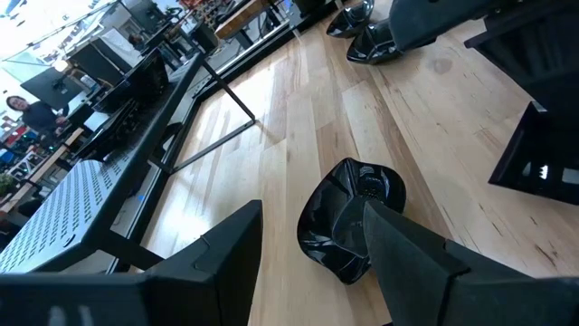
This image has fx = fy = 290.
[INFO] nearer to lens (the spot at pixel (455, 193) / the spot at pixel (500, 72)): spot at pixel (455, 193)
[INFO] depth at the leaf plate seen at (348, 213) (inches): 9.5
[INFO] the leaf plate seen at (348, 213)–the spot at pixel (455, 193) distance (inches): 3.2
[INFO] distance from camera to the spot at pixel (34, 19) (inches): 139.5
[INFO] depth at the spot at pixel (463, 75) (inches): 10.9
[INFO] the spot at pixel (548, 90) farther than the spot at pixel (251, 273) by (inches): 3.2
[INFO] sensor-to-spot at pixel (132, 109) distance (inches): 12.6
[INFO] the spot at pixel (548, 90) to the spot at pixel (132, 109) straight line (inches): 14.1
